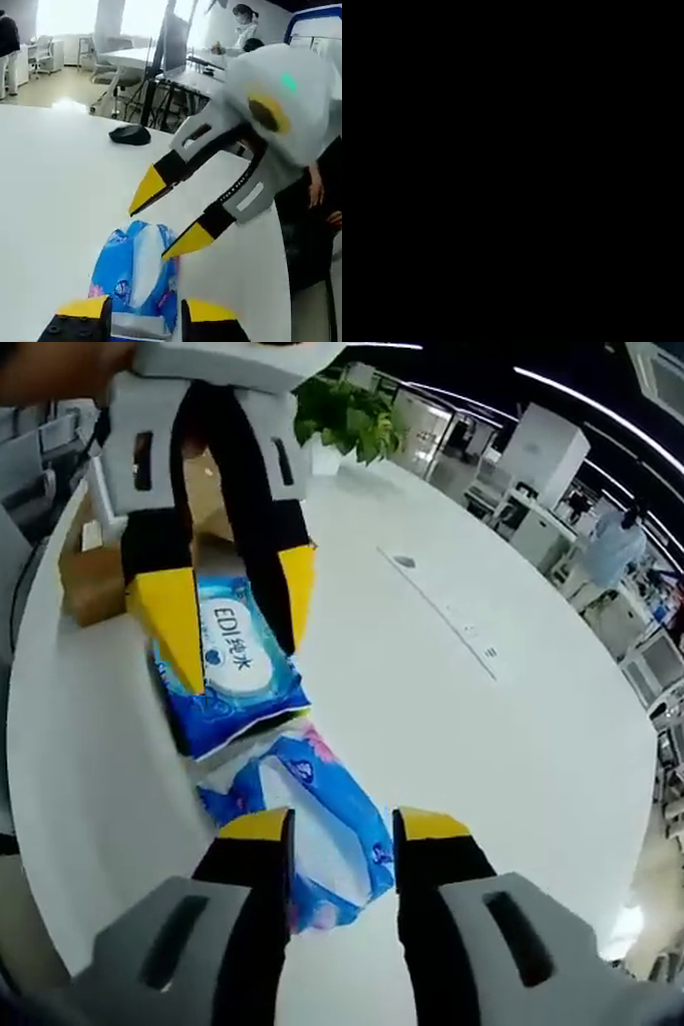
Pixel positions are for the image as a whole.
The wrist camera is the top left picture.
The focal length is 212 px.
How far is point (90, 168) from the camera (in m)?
0.401
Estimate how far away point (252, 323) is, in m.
0.236
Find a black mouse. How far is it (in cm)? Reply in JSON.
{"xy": [130, 133], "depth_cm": 47.6}
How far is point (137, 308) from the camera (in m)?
0.190
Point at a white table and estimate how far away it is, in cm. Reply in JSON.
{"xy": [17, 201], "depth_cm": 31.7}
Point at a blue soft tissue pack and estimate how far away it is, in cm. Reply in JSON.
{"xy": [139, 274], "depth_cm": 21.2}
